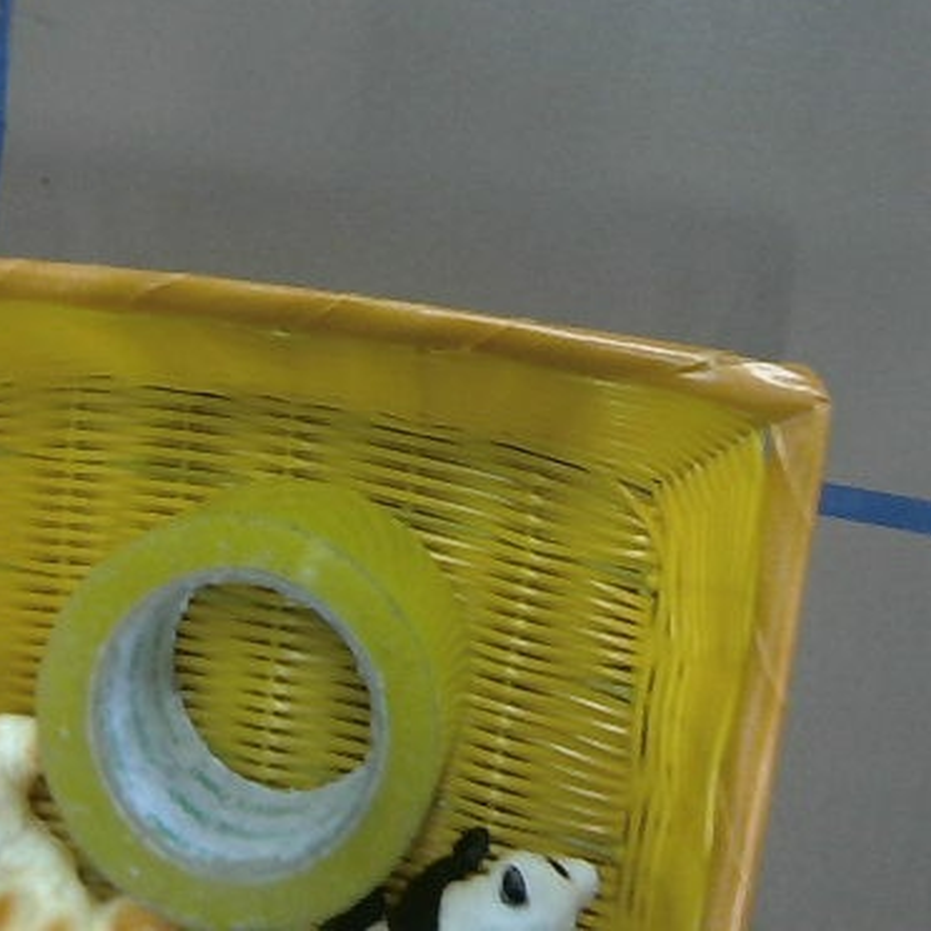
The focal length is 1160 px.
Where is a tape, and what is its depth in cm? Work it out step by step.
Pixel: (221, 849)
Edges: (60, 813), (456, 615)
Apparent span = √((456 - 60)² + (813 - 615)²) = 443 px
Actual span ≈ 11.8 cm
Depth = focal length × actual span / apparent span = 1160 × 11.8 / 443 = 30.9 cm
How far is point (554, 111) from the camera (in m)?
0.356
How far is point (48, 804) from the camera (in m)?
0.347
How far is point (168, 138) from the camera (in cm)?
36.6
